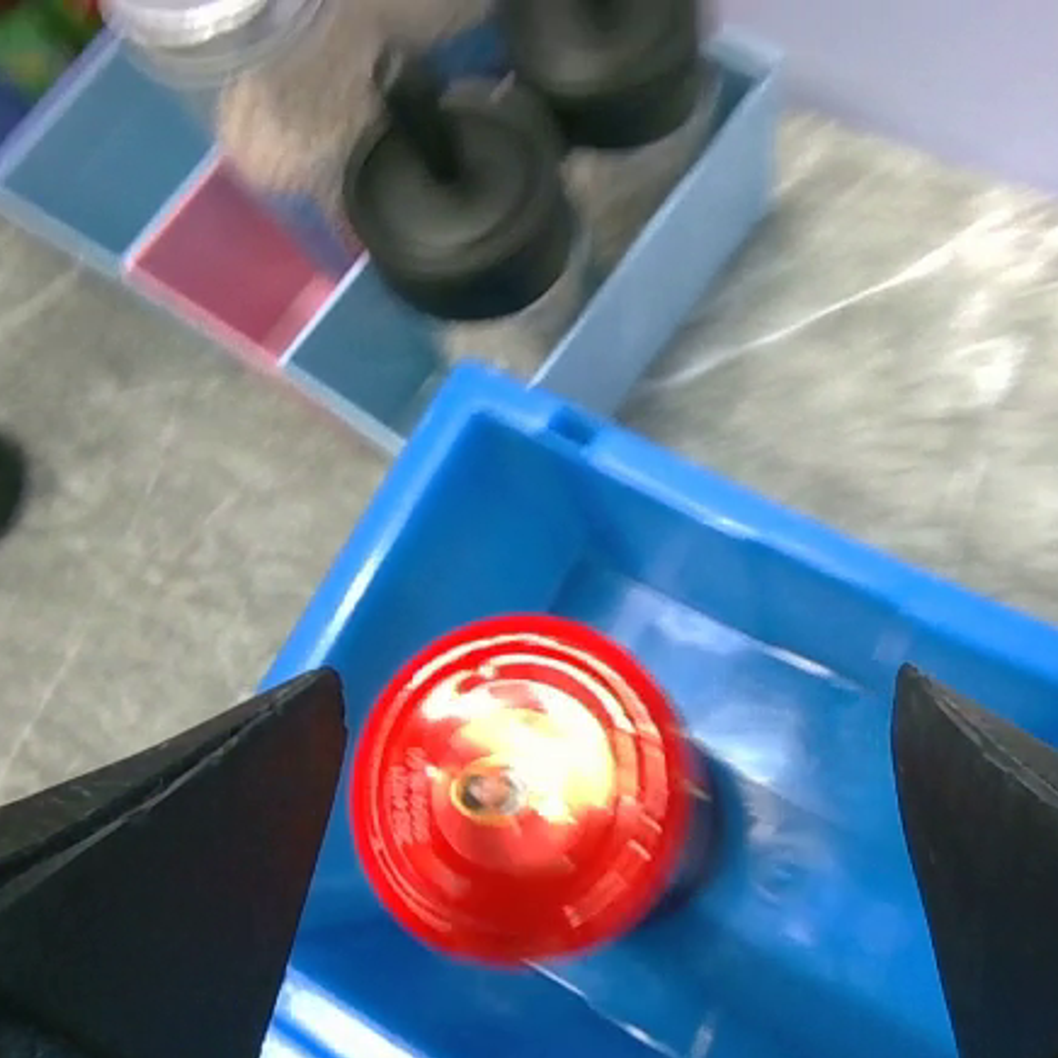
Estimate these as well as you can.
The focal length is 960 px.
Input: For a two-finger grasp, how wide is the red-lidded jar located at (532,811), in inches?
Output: That'd be about 2.5 inches.
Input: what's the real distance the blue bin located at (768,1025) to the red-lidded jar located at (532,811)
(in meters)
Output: roughly 0.153 meters
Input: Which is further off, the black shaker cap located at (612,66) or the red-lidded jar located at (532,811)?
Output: The farther one is the black shaker cap.
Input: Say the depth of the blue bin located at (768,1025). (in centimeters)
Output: Looks like 28.5 centimeters.
